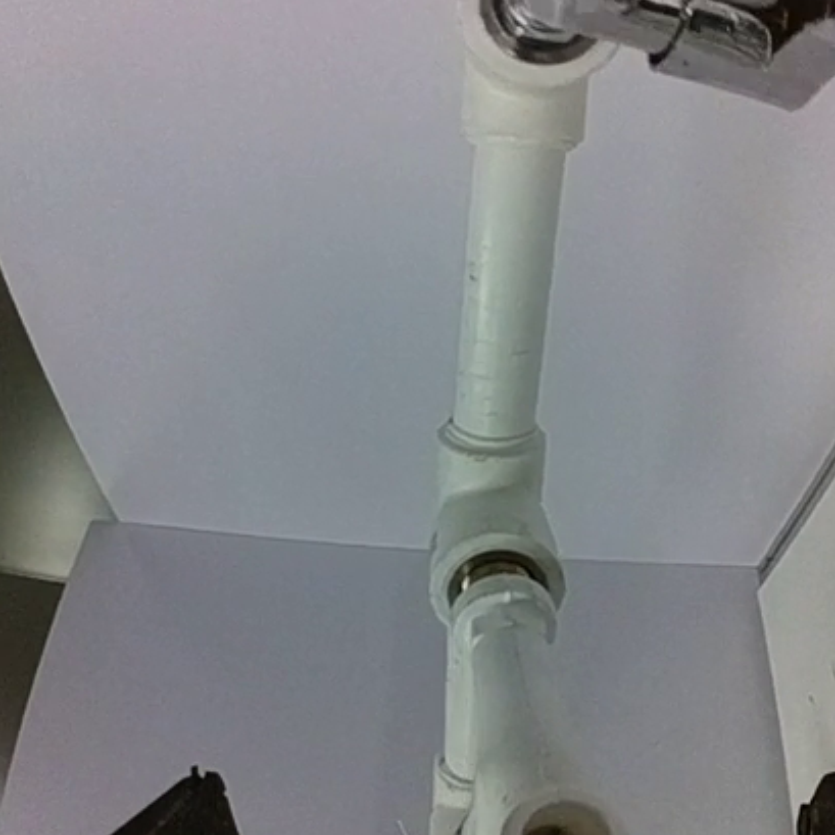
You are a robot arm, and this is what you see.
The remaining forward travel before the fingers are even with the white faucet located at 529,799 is 16 millimetres.
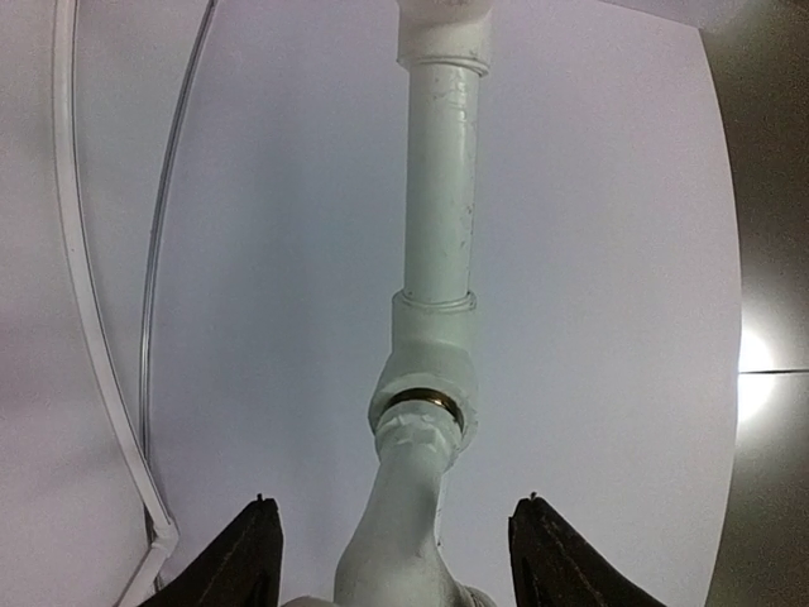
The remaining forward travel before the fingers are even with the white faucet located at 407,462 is 20 millimetres.
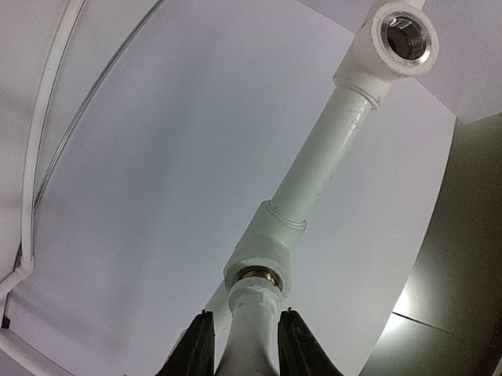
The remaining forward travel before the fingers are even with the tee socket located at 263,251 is 54 millimetres.
